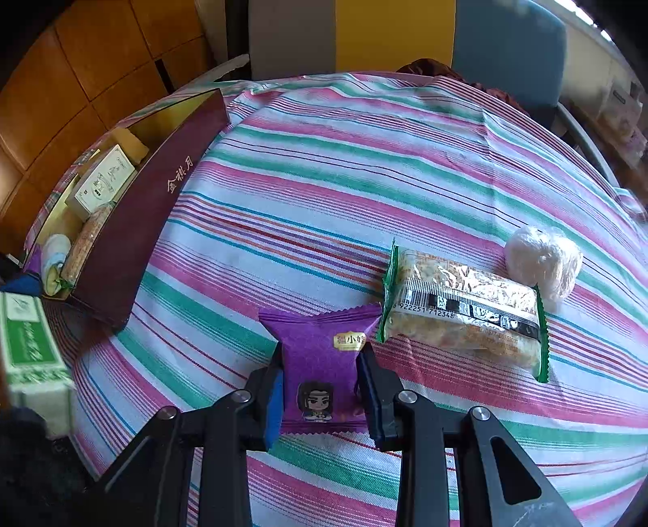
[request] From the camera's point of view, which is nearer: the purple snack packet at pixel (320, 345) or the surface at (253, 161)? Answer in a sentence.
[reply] In this photo, of the purple snack packet at pixel (320, 345) and the surface at (253, 161), the one closer to the camera is the purple snack packet at pixel (320, 345).
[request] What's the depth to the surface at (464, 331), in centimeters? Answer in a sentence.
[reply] The depth of the surface at (464, 331) is 10.1cm.
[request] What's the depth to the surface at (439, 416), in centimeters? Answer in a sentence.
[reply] Measured from the camera, the surface at (439, 416) is 6.6cm away.
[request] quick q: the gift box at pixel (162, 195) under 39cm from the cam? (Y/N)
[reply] Y
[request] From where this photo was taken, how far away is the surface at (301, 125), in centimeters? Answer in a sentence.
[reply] The distance between the camera and the surface at (301, 125) comes out to 22.5cm.
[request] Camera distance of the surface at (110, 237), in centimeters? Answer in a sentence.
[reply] By my estimate, the surface at (110, 237) is 11.8cm from the camera.
